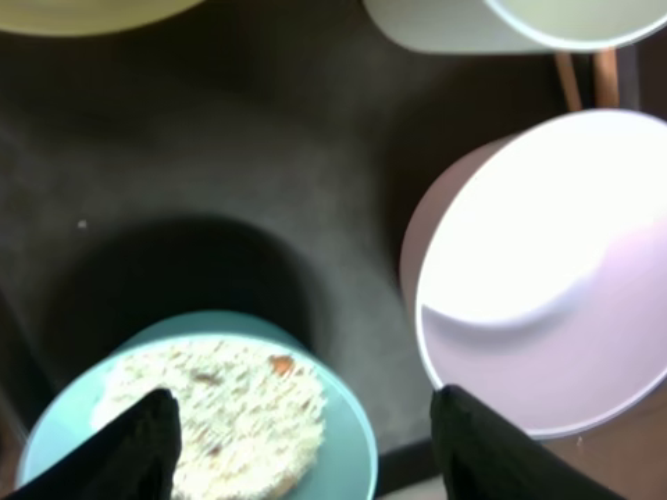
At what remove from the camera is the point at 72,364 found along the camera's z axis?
0.175 m

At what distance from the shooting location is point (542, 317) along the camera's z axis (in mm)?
210

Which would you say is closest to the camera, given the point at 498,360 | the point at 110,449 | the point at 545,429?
the point at 110,449

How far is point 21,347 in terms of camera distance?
16.8 cm

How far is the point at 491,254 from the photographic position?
0.202m

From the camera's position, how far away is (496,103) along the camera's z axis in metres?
0.188

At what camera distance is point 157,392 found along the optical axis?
8.6cm

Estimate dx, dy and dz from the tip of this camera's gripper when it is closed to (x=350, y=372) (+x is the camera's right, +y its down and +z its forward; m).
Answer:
(0.016, 0.022, 0.111)

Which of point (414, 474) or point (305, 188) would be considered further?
point (414, 474)

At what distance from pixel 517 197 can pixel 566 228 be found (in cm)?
2.8

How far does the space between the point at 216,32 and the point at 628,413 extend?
0.910ft

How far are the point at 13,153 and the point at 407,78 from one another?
0.483 feet

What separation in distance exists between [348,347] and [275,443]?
0.051m

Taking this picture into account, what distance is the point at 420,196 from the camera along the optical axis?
0.627 feet

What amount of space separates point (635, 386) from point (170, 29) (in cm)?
21.4

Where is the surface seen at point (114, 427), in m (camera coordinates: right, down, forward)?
(-0.037, 0.030, 0.073)

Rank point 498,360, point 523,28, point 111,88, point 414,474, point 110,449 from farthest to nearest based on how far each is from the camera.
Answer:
point 414,474
point 498,360
point 111,88
point 523,28
point 110,449

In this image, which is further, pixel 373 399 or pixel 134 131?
pixel 373 399

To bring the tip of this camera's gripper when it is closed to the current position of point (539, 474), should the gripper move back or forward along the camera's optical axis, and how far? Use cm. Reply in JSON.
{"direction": "back", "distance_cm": 3.4}

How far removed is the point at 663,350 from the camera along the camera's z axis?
0.178 meters

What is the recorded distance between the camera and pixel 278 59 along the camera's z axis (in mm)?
164

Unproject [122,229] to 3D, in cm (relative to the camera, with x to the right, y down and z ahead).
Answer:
(-8.0, -0.8, 16.6)

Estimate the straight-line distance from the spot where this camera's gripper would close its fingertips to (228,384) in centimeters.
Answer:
8.0

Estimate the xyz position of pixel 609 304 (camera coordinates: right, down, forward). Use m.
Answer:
(0.116, 0.023, 0.197)

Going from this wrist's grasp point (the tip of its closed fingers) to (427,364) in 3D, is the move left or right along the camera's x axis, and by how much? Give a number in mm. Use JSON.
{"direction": "right", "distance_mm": 39}

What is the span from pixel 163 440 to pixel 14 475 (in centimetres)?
14.7
